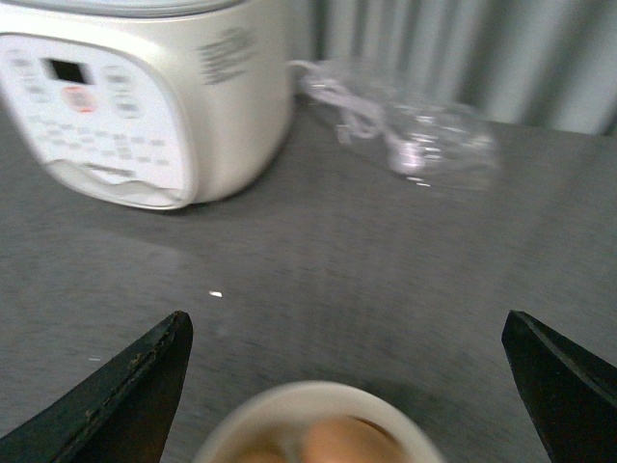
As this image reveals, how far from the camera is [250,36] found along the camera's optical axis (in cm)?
29.2

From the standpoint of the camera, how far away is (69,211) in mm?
377

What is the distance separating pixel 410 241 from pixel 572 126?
33.3cm

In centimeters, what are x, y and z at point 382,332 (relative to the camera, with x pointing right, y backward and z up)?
(5.6, -29.2, -7.3)

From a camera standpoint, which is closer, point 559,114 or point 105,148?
point 105,148

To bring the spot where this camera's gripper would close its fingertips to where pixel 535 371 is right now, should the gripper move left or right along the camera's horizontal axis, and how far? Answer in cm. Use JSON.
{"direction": "right", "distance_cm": 4.4}

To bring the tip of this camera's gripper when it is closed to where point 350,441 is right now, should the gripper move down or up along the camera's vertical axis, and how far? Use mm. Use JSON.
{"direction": "down", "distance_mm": 79}

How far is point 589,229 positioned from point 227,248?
370 millimetres

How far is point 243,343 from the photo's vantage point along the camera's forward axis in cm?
27.8

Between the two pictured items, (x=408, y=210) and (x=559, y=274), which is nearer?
(x=559, y=274)

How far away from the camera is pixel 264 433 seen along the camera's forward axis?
0.648 ft

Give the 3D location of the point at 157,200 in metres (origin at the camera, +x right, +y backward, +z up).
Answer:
(-0.134, -0.338, 0.032)

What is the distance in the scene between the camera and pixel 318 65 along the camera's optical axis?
0.47 meters

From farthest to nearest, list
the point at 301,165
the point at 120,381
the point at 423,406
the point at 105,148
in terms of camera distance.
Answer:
the point at 301,165
the point at 105,148
the point at 423,406
the point at 120,381

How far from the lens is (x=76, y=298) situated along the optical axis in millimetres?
303

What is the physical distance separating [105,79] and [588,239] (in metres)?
0.45

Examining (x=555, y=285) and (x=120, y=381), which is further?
(x=555, y=285)

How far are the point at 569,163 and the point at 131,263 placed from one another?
1.745 feet

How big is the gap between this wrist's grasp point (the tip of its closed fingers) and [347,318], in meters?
0.20

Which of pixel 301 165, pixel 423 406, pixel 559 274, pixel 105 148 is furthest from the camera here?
pixel 301 165

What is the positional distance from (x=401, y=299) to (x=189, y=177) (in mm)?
206

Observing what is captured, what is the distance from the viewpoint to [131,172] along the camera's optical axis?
309 millimetres

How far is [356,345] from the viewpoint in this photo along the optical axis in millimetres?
282

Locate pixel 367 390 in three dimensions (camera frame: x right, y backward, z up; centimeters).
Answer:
(3.9, -25.8, -10.4)

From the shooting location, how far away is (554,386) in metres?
0.08

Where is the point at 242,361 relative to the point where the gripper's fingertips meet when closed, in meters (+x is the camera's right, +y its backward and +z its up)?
(-0.054, -0.167, -0.065)

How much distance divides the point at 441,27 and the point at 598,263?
1.004 ft
